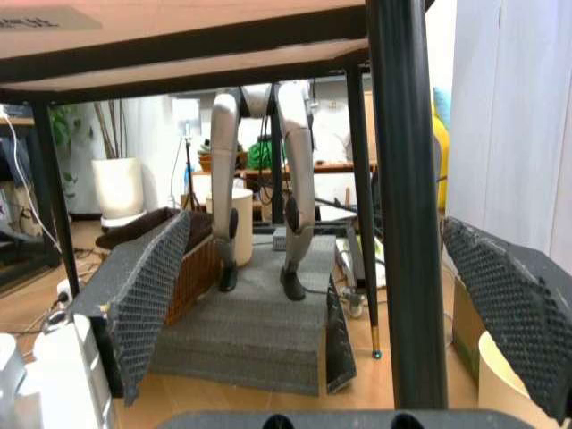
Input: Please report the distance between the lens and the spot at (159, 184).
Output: 281.1 centimeters
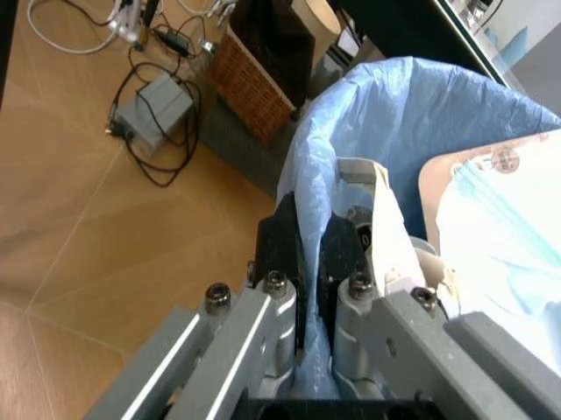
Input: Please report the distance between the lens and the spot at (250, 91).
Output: 96.1 centimeters
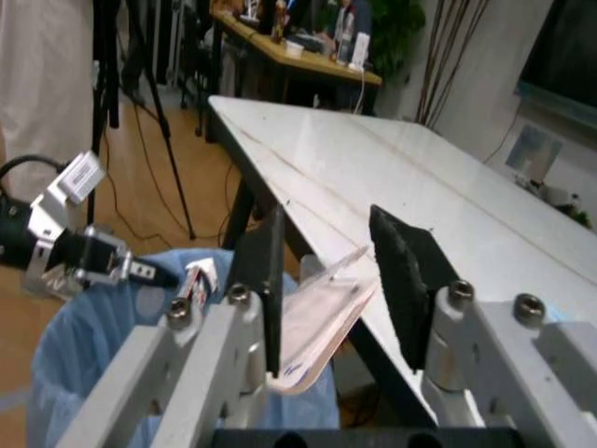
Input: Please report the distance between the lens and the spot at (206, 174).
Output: 207.9 centimeters
